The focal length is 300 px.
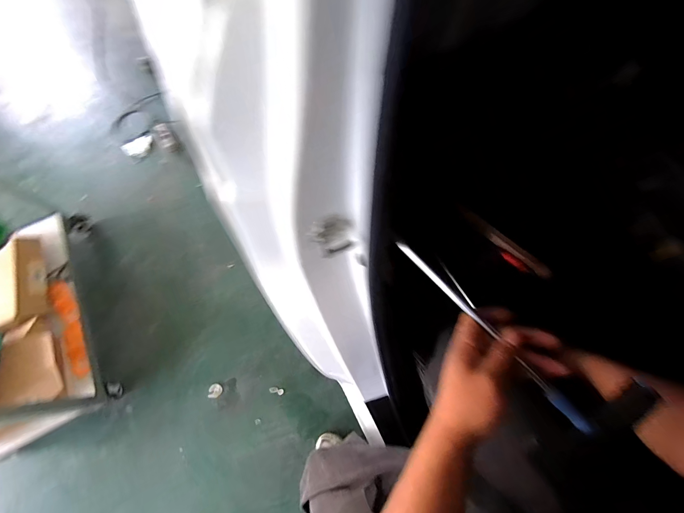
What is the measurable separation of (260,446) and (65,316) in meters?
0.914

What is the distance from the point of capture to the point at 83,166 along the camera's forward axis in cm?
162.7

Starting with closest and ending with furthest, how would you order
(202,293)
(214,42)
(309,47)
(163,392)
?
(309,47) → (214,42) → (163,392) → (202,293)

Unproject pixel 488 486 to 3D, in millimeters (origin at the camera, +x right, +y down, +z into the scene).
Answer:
(208, 327, 430)

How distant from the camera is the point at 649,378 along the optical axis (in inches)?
16.47

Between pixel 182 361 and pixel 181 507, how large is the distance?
503 mm

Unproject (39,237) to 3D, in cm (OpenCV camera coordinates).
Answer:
(-128.6, -8.0, 128.5)

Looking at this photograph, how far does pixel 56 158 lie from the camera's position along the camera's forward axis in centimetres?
159.0

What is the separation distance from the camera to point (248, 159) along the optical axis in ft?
0.938

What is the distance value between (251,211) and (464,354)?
0.295 metres

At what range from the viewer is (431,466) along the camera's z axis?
305 mm

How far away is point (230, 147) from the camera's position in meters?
0.277

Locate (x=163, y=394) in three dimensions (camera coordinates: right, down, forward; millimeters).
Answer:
(-718, 553, 1213)

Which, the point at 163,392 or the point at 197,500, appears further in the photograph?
the point at 163,392

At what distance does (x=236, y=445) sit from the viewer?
1.147 meters

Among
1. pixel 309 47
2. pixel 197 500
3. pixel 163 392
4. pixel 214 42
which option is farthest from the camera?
pixel 163 392

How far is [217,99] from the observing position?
9.29 inches

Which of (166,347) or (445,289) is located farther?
(166,347)

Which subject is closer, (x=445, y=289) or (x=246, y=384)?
(x=445, y=289)

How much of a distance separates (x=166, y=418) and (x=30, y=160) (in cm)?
149.0

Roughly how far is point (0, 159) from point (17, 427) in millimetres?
1494

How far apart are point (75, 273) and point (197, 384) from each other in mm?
817

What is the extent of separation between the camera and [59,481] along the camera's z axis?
112.5 centimetres
